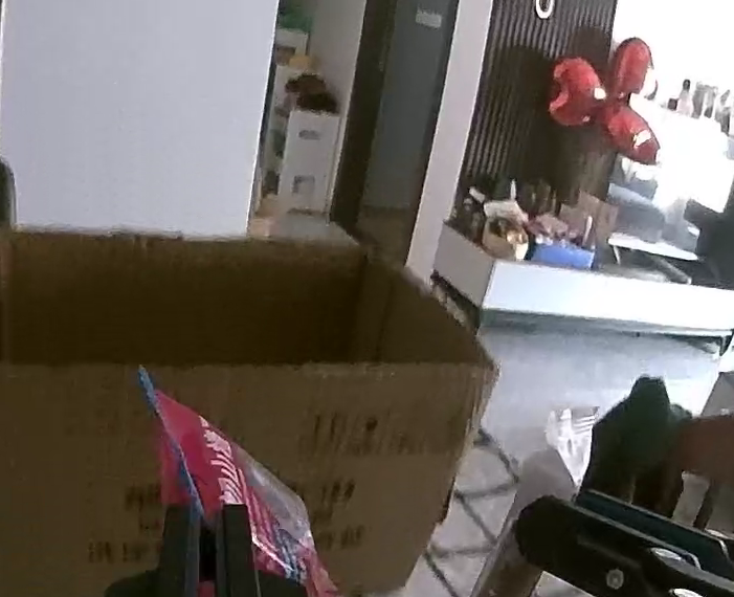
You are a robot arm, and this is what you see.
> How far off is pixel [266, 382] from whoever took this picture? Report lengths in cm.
approx. 23.9 cm
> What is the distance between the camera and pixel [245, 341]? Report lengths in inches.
approx. 15.5 in
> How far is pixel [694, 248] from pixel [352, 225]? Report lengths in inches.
approx. 79.9 in
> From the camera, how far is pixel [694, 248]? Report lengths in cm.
approx. 340.4 cm
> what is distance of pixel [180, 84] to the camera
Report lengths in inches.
approx. 52.3 in
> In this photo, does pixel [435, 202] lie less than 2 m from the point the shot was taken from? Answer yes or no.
no
